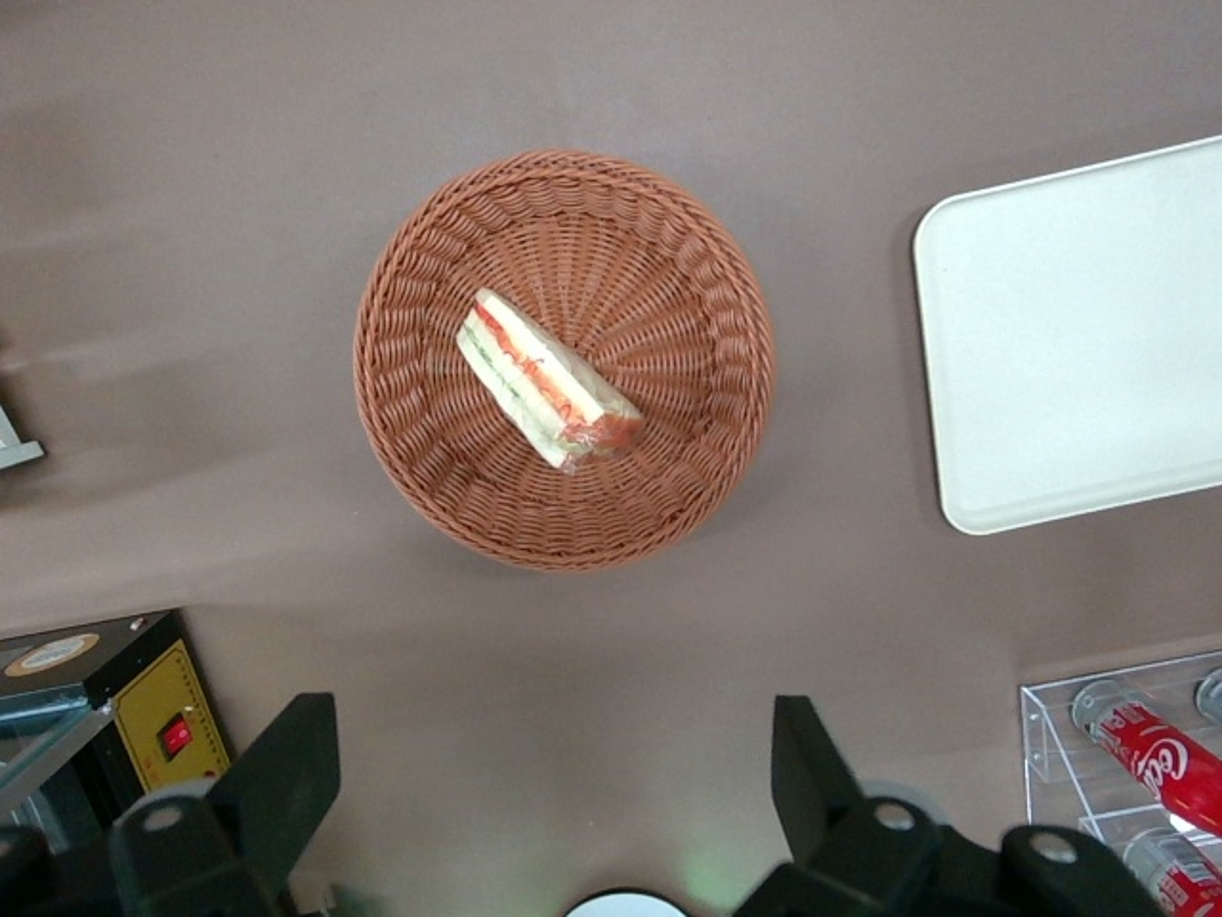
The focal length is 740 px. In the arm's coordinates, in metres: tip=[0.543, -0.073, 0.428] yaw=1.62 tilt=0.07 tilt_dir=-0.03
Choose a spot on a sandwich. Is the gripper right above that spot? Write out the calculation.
Sandwich: pixel (543, 383)
Spot straight below the gripper: (595, 440)
Offset right in the picture ≈ -0.033 m
Offset up in the picture ≈ 0.033 m
Picture right, in the arm's axes = (cos(yaw), sin(yaw)) = (cos(1.62), sin(1.62)) = (-0.049, 0.999)
Picture up, in the arm's axes = (-sin(yaw), cos(yaw)) = (-0.999, -0.049)
Move = offset right × picture right + offset up × picture up = -0.033 × (-0.049, 0.999) + 0.033 × (-0.999, -0.049) = (-0.031, -0.035) m
Target = tip + move = (0.543, -0.073) + (-0.031, -0.035) = (0.512, -0.108) m
Distance to move = √((-0.031)² + (-0.035)²) = 0.047 m
Lined up (within 0.02 m)? 0.047 ≥ 0.02, so no
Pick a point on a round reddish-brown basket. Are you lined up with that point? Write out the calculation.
Round reddish-brown basket: pixel (409, 438)
Spot straight below the gripper: (595, 440)
Offset right in the picture ≈ -0.140 m
Offset up in the picture ≈ -0.015 m
Picture right, in the arm's axes = (cos(yaw), sin(yaw)) = (cos(1.62), sin(1.62)) = (-0.049, 0.999)
Picture up, in the arm's axes = (-sin(yaw), cos(yaw)) = (-0.999, -0.049)
Move = offset right × picture right + offset up × picture up = -0.140 × (-0.049, 0.999) + (-0.015) × (-0.999, -0.049) = (0.022, -0.139) m
Target = tip + move = (0.543, -0.073) + (0.022, -0.139) = (0.565, -0.212) m
Distance to move = √(0.022² + (-0.139)²) = 0.141 m
Lined up (within 0.02 m)? 0.141 ≥ 0.02, so no
